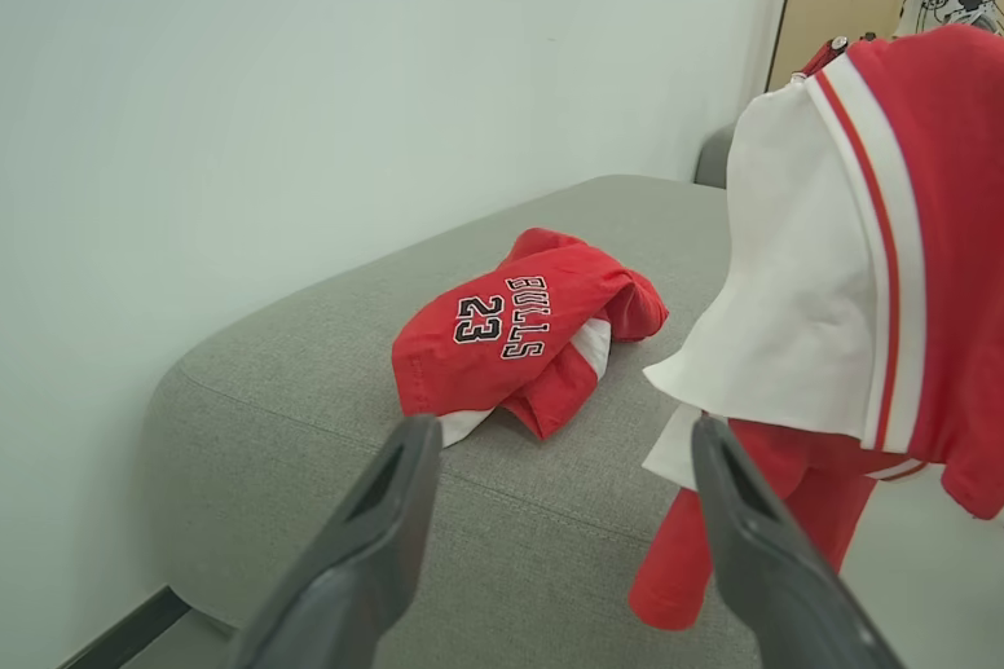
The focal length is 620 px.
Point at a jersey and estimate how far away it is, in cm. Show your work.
Location: (506, 334)
Endpoints: (463, 284), (583, 404)
Size in the image = √((583 - 463)² + (404 - 284)²) = 170 px
Actual size ≈ 10.9 cm
Distance from the camera = focal length × actual size / size in the image = 620 × 10.9 / 170 = 39.8 cm
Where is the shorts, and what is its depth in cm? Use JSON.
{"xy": [959, 256], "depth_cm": 20.1}
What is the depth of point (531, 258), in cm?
40.7
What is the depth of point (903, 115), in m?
0.202
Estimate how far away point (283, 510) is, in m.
0.440
